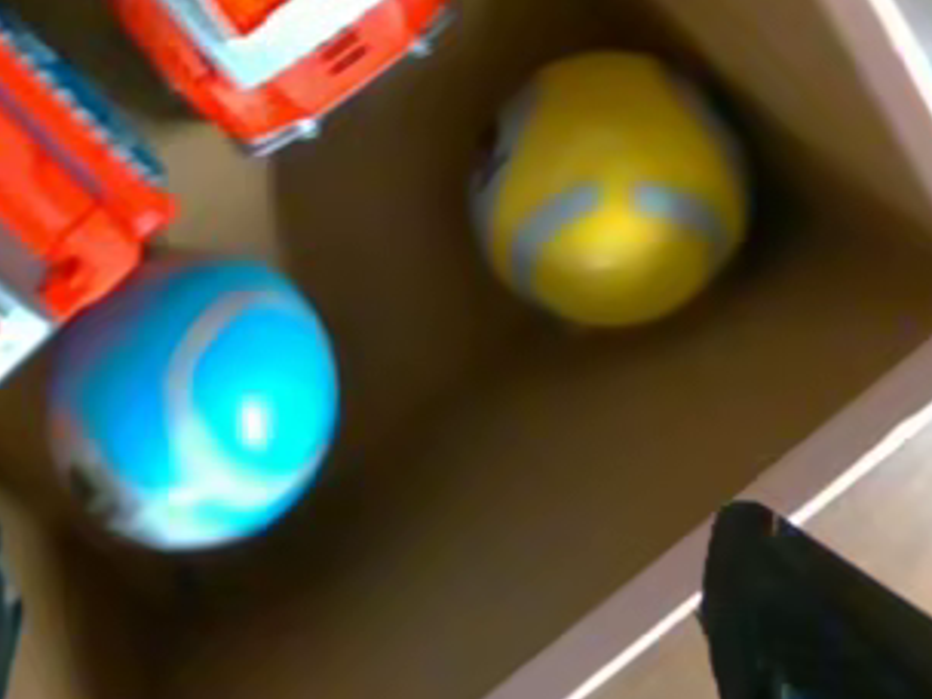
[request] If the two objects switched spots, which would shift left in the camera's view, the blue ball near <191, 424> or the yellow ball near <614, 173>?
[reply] the yellow ball
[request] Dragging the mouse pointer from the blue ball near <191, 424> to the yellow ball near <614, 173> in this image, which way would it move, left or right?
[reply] right
